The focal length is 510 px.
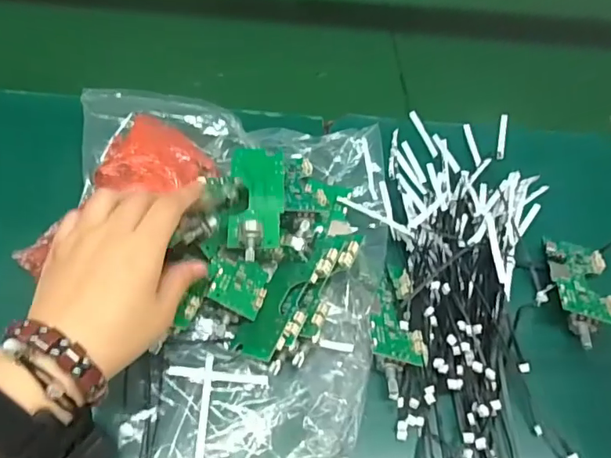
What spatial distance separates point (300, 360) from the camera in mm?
335

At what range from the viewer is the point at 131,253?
10.51 inches

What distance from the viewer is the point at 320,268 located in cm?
34.8

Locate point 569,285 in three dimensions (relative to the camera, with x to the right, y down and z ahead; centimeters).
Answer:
(19.0, 4.2, 39.1)

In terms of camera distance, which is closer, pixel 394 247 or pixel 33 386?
pixel 33 386

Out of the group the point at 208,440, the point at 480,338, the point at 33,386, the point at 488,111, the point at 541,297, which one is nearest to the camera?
the point at 33,386

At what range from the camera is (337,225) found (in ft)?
1.284

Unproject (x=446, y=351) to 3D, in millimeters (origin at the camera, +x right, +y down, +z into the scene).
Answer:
(93, 82, 350)

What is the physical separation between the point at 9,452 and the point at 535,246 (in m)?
0.389

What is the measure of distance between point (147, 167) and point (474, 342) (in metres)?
0.255

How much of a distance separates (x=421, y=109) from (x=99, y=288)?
1.052 m

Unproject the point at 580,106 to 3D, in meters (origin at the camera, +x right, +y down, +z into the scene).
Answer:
(0.512, -0.228, 1.023)

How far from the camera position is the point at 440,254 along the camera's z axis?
0.394 meters

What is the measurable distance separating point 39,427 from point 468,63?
108.0 cm

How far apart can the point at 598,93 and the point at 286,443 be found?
950 mm

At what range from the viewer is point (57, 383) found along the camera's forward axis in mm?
230

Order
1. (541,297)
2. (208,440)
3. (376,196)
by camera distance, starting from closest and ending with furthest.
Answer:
(208,440) < (541,297) < (376,196)

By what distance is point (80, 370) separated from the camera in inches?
9.23

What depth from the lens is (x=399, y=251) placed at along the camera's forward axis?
40.3 cm

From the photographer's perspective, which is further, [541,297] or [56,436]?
[541,297]

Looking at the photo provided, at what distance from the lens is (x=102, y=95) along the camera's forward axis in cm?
42.5

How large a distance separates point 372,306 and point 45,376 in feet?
0.686
